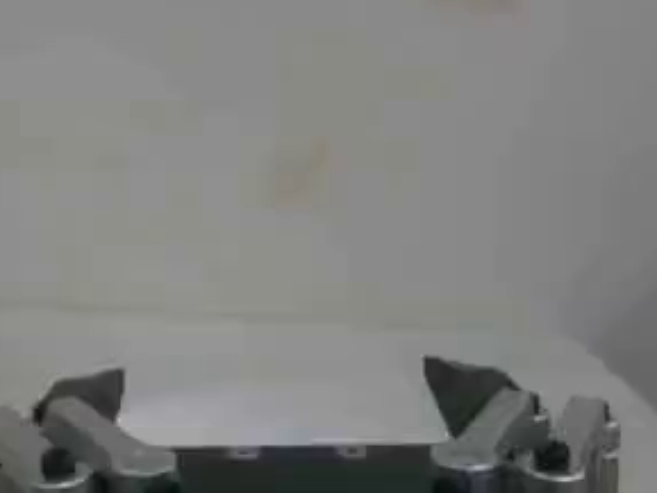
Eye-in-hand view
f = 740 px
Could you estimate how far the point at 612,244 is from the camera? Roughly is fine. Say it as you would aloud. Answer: Seven hundred seventeen millimetres
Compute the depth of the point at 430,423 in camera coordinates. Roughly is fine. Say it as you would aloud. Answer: Four hundred ninety-seven millimetres
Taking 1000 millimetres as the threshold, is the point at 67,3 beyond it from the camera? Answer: No
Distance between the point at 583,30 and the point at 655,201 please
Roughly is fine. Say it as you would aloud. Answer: One hundred seventy-one millimetres
